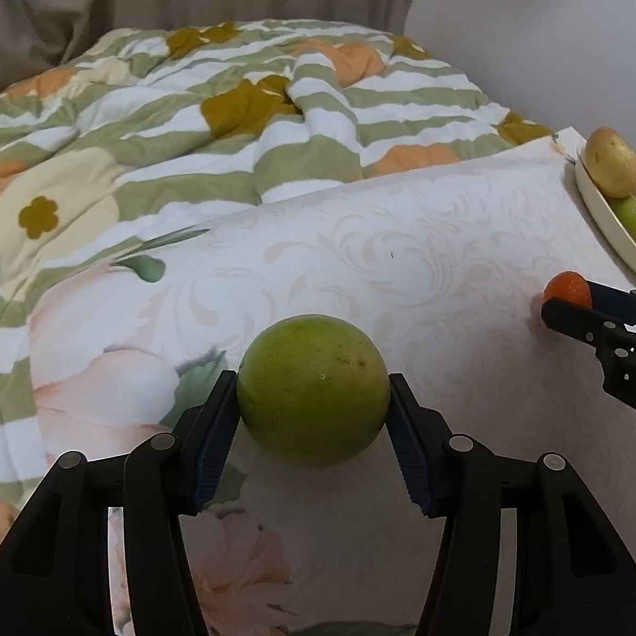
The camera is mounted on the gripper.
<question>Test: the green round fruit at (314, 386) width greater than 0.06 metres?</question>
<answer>No</answer>
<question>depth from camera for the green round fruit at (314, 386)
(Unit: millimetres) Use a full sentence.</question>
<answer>The distance from the camera to the green round fruit at (314, 386) is 87 millimetres.</answer>
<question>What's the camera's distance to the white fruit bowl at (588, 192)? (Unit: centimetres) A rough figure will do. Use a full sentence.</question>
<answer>The white fruit bowl at (588, 192) sits 24 centimetres from the camera.</answer>
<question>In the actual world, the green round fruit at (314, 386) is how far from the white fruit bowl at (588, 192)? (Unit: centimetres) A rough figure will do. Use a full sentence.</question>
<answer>The real-world distance between the green round fruit at (314, 386) and the white fruit bowl at (588, 192) is approximately 34 centimetres.</answer>
